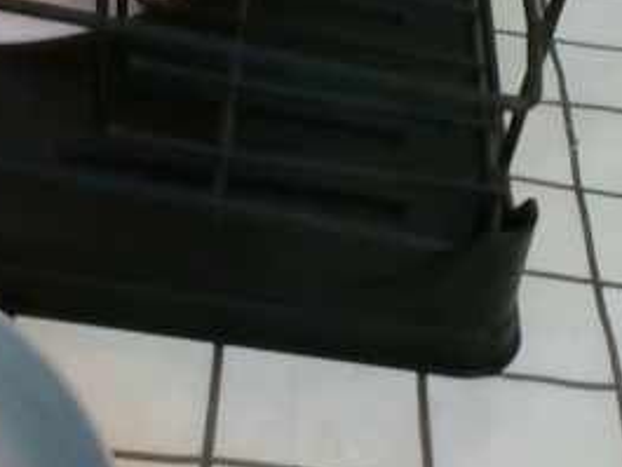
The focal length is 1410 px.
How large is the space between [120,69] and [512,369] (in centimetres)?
12.4

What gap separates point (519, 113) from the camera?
0.330 m

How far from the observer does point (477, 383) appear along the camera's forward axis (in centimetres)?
33.3

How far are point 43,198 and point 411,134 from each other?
99mm

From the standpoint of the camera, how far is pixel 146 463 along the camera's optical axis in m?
0.299

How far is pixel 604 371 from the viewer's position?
0.344 metres

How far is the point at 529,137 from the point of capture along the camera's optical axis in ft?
1.344

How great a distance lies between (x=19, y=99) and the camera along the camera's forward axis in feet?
1.140

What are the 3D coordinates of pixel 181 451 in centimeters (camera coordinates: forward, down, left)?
(30.4, 4.7, 2.8)

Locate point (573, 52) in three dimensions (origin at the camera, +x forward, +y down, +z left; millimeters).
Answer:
(447, -57, -83)

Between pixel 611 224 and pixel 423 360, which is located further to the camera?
pixel 611 224

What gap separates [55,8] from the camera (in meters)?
0.313

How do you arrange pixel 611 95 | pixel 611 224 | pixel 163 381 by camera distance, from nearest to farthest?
pixel 163 381 → pixel 611 224 → pixel 611 95

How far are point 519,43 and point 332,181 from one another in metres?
0.114

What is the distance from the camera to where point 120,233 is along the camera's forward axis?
0.322m

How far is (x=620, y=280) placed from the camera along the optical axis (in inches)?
14.56

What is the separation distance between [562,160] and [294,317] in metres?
0.115

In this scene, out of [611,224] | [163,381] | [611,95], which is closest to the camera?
[163,381]

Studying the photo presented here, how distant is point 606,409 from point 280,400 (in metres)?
0.078

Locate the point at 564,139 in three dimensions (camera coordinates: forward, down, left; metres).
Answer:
(0.412, -0.027, -0.074)

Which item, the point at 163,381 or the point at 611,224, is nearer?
the point at 163,381

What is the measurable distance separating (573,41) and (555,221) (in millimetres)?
91
